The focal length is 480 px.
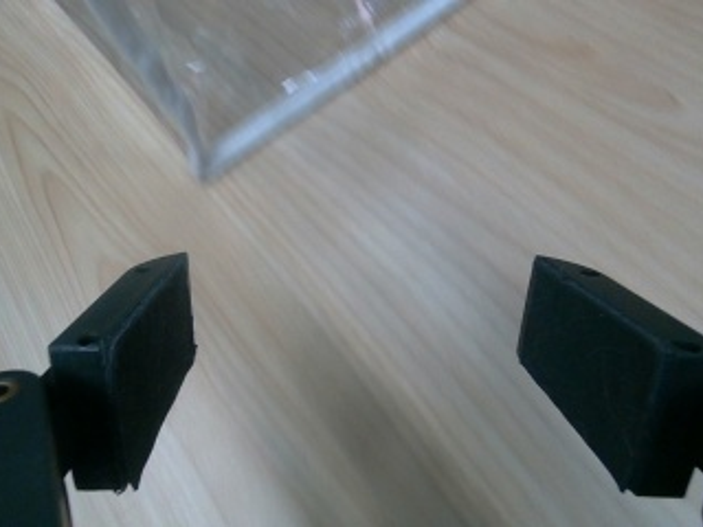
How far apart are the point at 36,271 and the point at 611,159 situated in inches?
9.31

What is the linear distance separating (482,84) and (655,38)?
82mm

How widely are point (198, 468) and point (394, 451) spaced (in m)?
0.063

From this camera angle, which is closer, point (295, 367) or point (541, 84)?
point (295, 367)

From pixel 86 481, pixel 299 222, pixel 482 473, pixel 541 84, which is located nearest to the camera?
pixel 86 481

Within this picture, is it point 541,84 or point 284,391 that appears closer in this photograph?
point 284,391

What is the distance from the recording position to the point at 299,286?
0.582 ft

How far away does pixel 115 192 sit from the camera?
200 millimetres

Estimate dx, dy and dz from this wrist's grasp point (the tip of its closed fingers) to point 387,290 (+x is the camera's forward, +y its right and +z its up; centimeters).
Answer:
(6.3, 1.4, -0.4)

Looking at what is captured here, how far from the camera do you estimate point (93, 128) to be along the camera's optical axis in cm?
21.7

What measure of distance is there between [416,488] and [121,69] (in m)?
0.235

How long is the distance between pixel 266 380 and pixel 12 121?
0.188 meters

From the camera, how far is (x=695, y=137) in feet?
0.662

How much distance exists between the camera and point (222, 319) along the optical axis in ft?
0.566

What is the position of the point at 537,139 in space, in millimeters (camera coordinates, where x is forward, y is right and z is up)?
(204, 76, 51)

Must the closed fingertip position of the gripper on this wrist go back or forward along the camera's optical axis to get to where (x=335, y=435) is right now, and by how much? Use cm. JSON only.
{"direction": "forward", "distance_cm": 4.1}

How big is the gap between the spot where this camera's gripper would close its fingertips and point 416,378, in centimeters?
6.2

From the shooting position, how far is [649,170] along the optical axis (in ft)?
0.643

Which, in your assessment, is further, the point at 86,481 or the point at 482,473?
the point at 482,473

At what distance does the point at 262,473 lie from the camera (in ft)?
0.488

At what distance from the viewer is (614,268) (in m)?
0.177

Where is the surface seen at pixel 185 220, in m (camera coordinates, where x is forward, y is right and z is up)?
(0.192, -0.069, 0.018)

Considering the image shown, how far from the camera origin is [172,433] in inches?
6.08

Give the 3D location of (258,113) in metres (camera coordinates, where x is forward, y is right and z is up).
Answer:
(0.217, -0.043, 0.069)

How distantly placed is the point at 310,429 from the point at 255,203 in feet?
0.303

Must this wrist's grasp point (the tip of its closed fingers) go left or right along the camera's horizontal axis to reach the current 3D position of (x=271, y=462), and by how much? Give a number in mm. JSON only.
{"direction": "left", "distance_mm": 24}

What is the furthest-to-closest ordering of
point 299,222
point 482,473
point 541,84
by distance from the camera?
point 541,84, point 299,222, point 482,473
